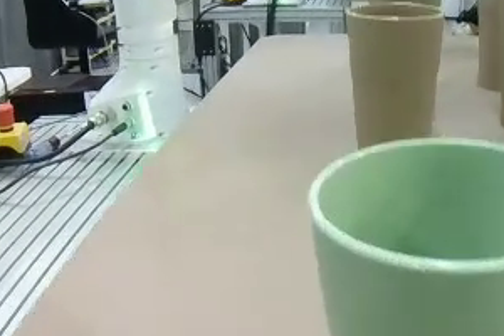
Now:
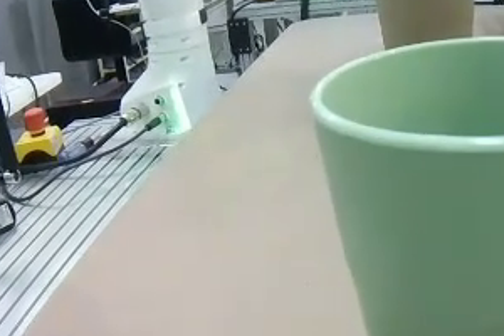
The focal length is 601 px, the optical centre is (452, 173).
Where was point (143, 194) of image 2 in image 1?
[118, 210]
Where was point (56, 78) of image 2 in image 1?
[26, 73]
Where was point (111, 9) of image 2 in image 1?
[80, 0]
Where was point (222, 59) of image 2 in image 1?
[185, 59]
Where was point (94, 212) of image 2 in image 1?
[61, 214]
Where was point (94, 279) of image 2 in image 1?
[75, 294]
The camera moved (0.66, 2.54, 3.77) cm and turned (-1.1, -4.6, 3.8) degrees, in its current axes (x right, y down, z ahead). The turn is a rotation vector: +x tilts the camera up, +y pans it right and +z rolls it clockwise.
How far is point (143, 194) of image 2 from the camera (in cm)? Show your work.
In image 1: (118, 210)
Lens distortion: too large to triangulate
Depth ~ 47.2 cm
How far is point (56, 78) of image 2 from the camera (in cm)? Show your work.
In image 1: (26, 73)
Lens distortion: too large to triangulate
Depth ~ 108.3 cm
